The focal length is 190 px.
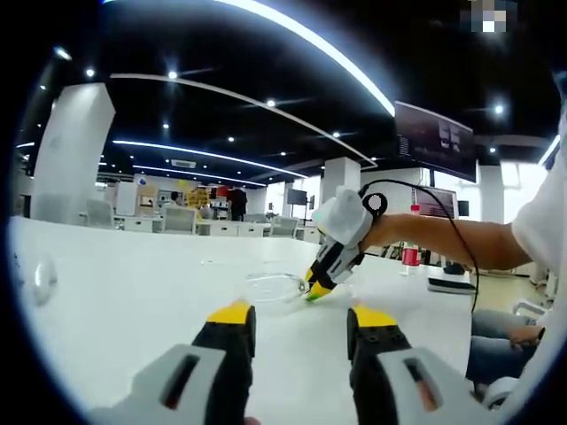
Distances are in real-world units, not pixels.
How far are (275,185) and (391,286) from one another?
540.3 centimetres

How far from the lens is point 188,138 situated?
13.106 ft

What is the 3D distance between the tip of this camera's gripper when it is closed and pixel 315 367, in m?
0.116

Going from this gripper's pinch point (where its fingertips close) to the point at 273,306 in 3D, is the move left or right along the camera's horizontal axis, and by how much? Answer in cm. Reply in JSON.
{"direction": "left", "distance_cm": 3.6}

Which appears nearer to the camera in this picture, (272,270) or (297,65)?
(272,270)

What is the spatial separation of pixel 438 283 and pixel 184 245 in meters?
0.920

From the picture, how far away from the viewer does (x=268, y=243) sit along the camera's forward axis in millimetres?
1034

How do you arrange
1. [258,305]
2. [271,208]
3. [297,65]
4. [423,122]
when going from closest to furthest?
[258,305], [423,122], [297,65], [271,208]

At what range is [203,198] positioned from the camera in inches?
97.18

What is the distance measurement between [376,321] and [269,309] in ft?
0.799

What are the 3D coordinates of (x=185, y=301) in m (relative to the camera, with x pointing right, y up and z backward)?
(-0.187, -0.143, -0.256)

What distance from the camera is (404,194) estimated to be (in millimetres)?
4549

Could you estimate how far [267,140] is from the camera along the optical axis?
4382mm

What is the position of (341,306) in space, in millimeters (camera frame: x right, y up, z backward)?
(86, -168, -316)

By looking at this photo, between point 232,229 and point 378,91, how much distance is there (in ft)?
8.721

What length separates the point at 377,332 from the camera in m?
0.073

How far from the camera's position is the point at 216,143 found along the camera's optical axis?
4445mm

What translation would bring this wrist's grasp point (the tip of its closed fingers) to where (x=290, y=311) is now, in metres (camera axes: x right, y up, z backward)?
(-0.007, -0.108, -0.165)

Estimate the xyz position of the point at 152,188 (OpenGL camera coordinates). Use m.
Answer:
(-2.293, 0.464, -2.350)

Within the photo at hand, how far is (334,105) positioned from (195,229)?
9.701 ft

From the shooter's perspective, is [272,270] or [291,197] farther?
[291,197]

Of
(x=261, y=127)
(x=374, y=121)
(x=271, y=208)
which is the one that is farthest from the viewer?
(x=271, y=208)

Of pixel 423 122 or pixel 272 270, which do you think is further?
pixel 423 122

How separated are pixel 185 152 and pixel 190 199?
11.017 ft

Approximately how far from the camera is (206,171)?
222.46 inches

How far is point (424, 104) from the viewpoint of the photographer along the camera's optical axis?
2.057m

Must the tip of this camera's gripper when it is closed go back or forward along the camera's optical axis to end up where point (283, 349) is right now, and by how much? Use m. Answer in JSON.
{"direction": "forward", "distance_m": 0.059}
